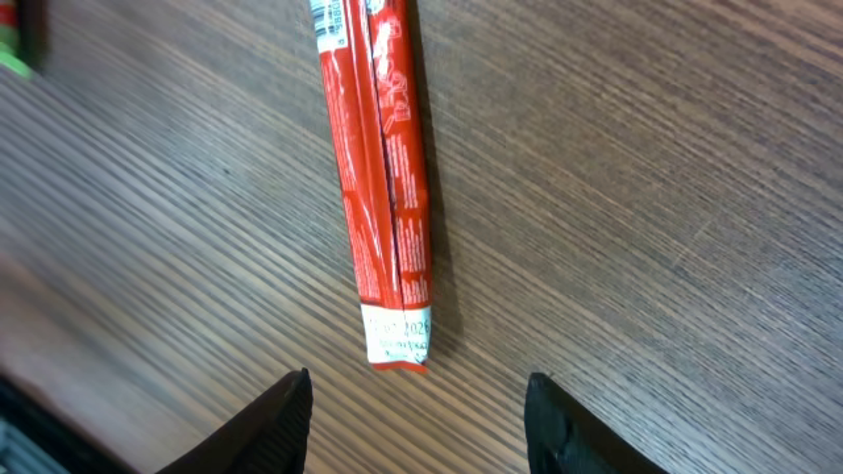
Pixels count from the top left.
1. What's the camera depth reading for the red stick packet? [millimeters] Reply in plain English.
Roughly 125 millimeters from the viewpoint.
